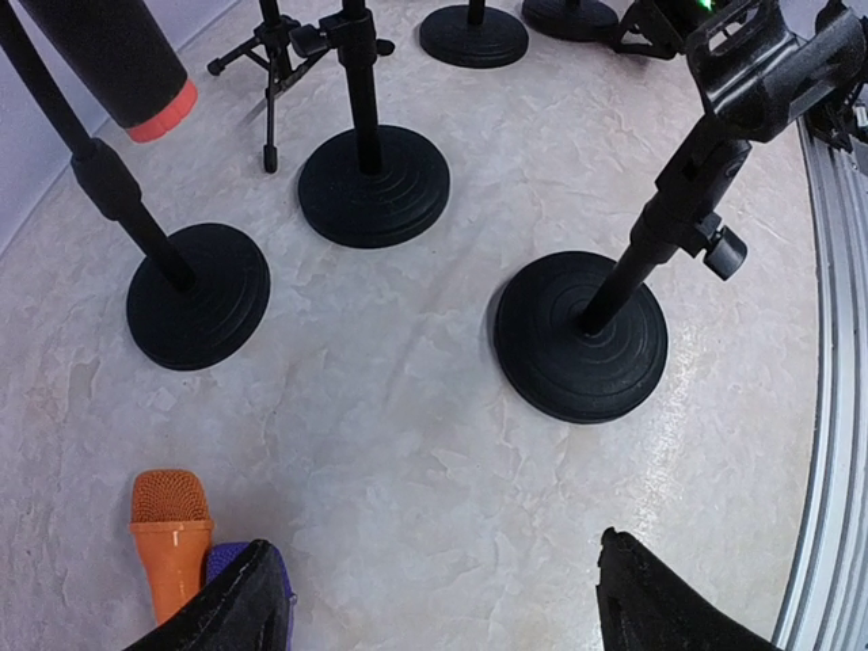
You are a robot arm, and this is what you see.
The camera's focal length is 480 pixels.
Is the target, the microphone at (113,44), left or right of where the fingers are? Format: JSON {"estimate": "left"}
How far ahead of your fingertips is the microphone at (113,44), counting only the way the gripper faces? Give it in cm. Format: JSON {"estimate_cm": 7.8}
